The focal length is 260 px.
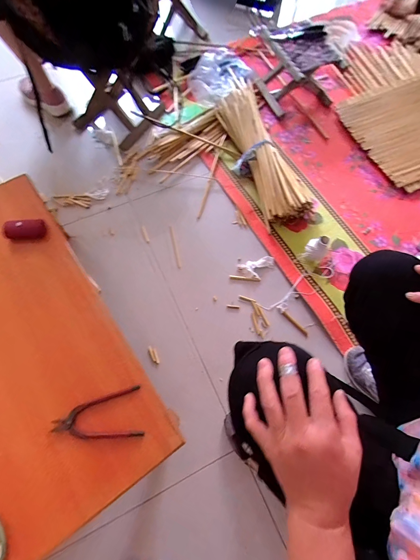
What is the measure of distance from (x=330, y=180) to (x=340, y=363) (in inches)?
24.12

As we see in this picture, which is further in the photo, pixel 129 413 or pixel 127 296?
pixel 127 296

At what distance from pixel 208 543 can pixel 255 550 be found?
105 millimetres

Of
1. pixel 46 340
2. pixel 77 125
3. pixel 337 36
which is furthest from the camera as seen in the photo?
pixel 337 36

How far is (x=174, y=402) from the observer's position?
0.677m

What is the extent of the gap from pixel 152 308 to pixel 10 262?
34.7 cm

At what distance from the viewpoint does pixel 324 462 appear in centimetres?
24.4

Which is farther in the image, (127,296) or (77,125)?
(77,125)

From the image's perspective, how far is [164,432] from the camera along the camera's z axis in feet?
1.465

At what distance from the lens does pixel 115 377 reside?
476mm

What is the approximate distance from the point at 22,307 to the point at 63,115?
87.8 cm

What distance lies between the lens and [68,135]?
0.933 m

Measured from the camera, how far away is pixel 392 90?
103.5cm

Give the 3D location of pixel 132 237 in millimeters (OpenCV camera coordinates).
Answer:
(-244, -134, 825)

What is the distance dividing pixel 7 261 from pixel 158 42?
3.445 feet

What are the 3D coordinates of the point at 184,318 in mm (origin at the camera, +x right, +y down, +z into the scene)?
(-73, 109, 744)

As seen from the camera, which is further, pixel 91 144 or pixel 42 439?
pixel 91 144

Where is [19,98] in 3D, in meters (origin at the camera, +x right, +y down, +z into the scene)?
(-0.738, -0.702, 1.009)

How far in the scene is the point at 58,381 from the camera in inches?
18.25

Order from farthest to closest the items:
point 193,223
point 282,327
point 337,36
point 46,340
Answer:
point 337,36 → point 193,223 → point 282,327 → point 46,340

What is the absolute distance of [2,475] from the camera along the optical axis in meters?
0.414

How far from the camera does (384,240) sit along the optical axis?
0.845m

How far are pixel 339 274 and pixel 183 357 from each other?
524 millimetres
